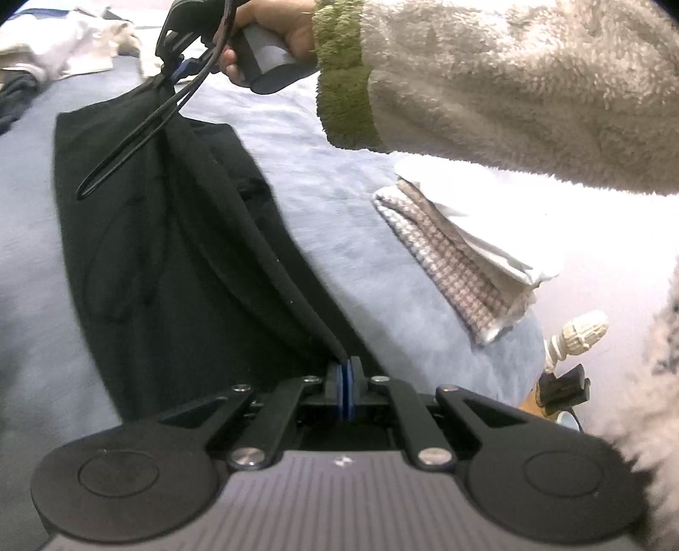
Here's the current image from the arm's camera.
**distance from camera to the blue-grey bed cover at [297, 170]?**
Approx. 476mm

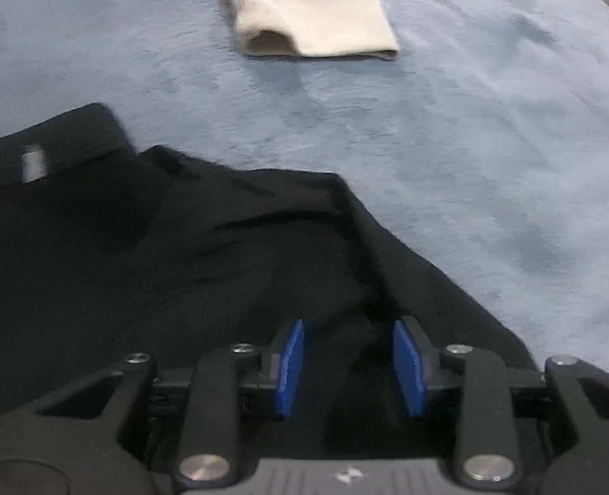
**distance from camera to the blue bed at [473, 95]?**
Approx. 298mm

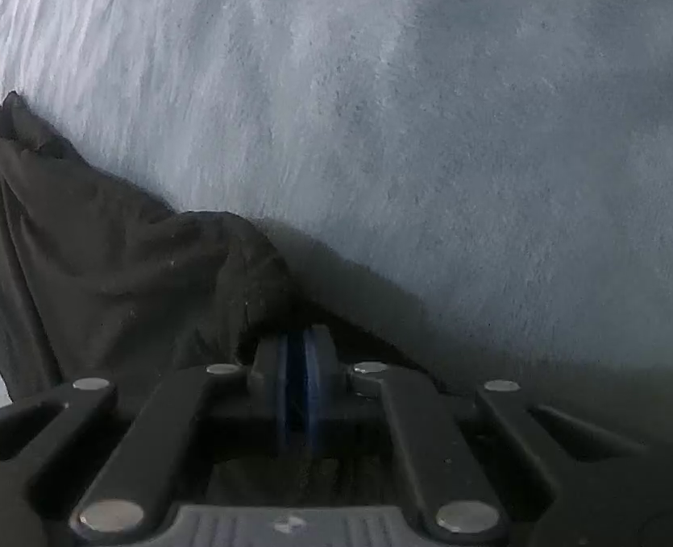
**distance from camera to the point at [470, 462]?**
Approx. 73mm

